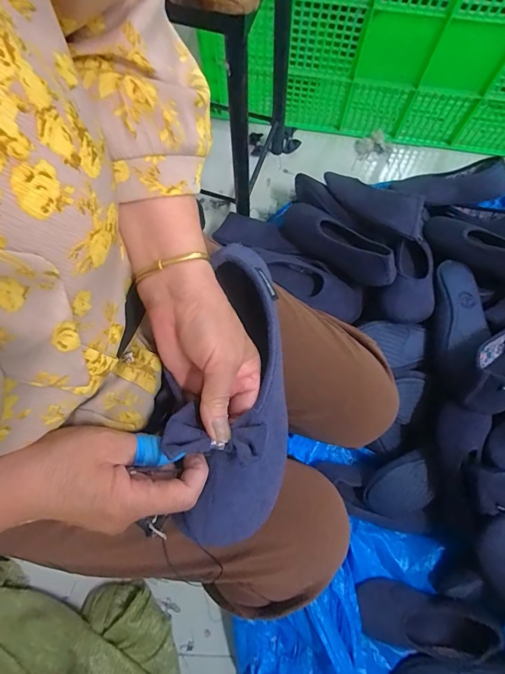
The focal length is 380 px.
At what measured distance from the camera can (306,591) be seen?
1.123 ft

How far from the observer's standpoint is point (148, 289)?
0.278 meters

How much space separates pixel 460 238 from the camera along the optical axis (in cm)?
76.5

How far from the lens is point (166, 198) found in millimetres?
265

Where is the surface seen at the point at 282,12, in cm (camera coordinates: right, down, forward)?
(5.2, -58.6, 69.8)

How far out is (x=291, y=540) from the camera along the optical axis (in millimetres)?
305

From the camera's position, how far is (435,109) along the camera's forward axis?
92.2 cm

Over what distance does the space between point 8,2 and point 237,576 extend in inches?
15.14

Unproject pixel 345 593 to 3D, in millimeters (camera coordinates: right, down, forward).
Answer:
(164, 454, 668)

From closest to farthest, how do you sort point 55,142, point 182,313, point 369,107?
point 55,142 → point 182,313 → point 369,107

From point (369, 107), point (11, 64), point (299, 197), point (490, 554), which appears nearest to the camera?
point (11, 64)

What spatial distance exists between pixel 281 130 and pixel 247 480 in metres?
0.929

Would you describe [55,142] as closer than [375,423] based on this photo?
Yes

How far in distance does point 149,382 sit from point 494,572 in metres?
0.673

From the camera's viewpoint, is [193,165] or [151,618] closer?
[193,165]

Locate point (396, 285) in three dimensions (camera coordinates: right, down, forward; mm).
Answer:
(270, -96, 723)

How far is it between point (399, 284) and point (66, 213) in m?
0.663

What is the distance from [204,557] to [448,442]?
54.0 cm

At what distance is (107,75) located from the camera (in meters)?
0.239

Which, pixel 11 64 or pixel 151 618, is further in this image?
pixel 151 618

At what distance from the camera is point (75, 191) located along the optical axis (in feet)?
0.568

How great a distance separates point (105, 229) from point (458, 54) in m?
0.926

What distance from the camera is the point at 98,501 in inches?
9.09
